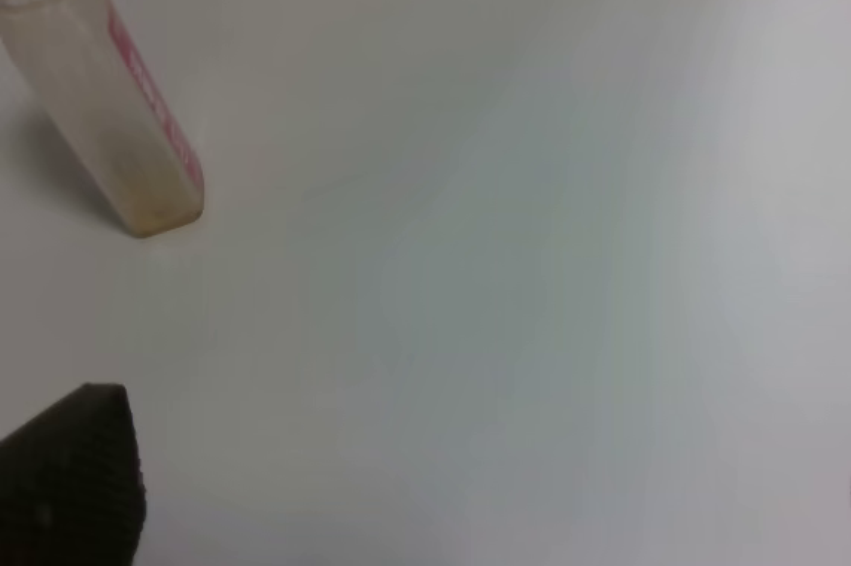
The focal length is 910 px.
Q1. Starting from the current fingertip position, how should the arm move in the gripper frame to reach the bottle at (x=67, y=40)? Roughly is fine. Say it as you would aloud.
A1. Fifteen centimetres left, then one centimetre up, then twenty-five centimetres forward

